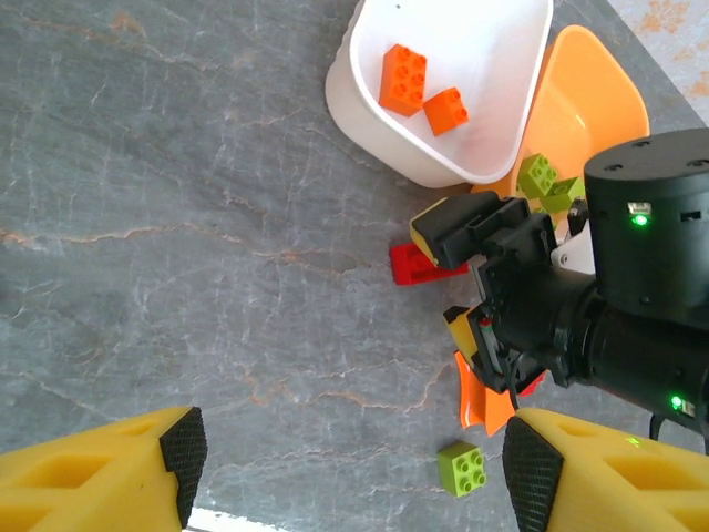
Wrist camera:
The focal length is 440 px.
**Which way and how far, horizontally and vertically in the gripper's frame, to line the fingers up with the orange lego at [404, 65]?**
right by 39 mm, up by 66 mm

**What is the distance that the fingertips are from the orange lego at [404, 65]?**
around 328 mm

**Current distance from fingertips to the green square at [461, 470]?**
around 297 mm

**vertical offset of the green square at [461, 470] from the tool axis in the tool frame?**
down by 225 mm

